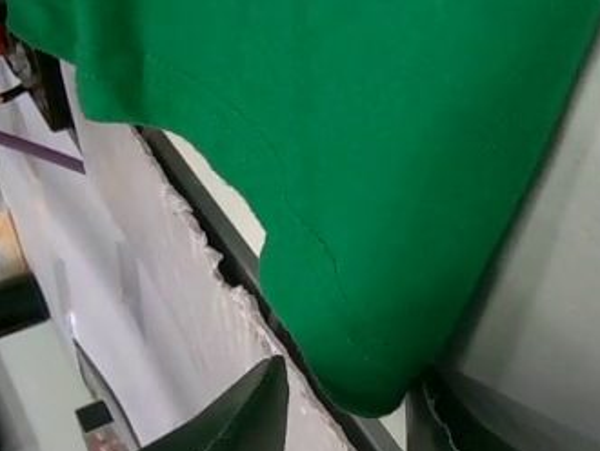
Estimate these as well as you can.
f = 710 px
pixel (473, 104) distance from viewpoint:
9.7 cm.
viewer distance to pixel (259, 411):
11.6 cm.
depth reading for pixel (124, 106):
19.2 cm.
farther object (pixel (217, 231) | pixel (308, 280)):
Pixel (217, 231).
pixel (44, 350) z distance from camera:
262.7 cm.
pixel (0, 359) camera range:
261.4 cm.
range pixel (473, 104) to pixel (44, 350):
273.8 cm.
